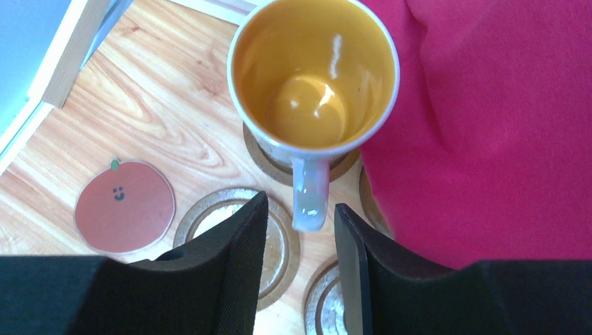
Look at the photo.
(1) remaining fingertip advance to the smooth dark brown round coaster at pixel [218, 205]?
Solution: about 6.3 centimeters
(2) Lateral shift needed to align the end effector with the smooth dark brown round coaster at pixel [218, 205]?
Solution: left 7.3 centimeters
